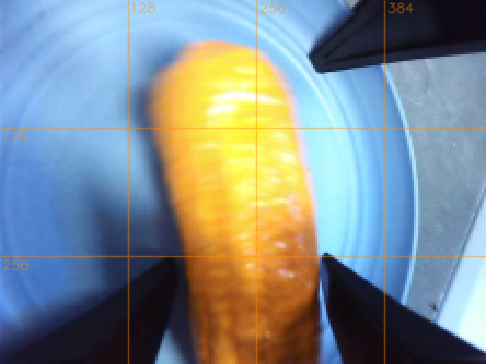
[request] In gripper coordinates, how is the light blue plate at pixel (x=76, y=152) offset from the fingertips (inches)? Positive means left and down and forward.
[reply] 2.7, -1.4, 1.0
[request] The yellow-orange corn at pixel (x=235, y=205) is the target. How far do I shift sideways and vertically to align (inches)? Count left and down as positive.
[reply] 0.2, -1.0
